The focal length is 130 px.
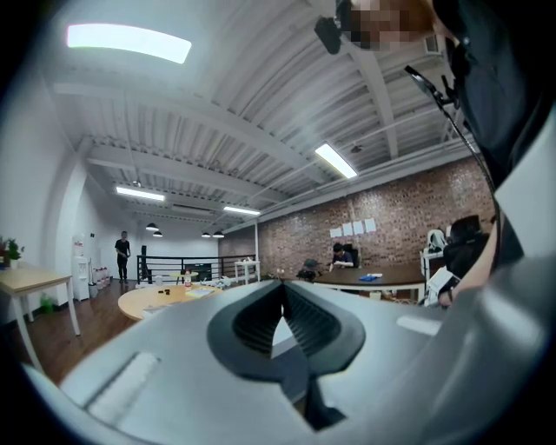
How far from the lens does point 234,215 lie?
5158mm

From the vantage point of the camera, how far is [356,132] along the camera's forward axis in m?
1.863

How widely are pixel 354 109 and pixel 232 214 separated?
15.803 ft

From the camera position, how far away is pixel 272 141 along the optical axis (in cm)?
191.6

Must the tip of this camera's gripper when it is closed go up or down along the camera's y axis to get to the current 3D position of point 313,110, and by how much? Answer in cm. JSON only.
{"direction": "up", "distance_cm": 156.2}

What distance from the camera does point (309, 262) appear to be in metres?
3.495

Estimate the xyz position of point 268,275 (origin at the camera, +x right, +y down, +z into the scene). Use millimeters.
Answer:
(-335, 1946, 4229)

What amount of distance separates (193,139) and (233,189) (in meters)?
1.415

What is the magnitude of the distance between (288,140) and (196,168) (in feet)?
6.483

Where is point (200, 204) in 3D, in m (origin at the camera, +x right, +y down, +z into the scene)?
(-2.632, -0.437, 4.021)

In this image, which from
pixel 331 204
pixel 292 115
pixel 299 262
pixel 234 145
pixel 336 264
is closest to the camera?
pixel 292 115

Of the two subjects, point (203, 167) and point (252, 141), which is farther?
point (203, 167)

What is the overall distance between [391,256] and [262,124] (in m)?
3.486

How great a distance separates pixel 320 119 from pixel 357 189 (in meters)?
1.974

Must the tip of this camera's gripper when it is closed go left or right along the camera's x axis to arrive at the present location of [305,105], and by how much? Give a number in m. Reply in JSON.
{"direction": "right", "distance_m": 0.351}

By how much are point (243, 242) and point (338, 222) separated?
3.873 metres

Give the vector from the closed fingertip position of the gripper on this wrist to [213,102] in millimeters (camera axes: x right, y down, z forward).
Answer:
(-853, -1536, 1159)

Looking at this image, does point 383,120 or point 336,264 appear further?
point 336,264

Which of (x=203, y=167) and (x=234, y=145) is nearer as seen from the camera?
(x=234, y=145)

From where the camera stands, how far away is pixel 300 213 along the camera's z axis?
13.488ft

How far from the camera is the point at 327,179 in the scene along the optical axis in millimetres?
3207

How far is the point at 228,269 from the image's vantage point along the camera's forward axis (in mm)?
4722

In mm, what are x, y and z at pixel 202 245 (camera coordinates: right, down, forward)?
(-2996, 1101, 4717)

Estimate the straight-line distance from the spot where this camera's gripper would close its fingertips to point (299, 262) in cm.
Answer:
402.5

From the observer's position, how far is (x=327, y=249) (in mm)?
3292

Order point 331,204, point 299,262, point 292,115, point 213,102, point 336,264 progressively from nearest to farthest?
point 213,102, point 292,115, point 336,264, point 331,204, point 299,262

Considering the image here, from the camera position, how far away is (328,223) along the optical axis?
3391 millimetres
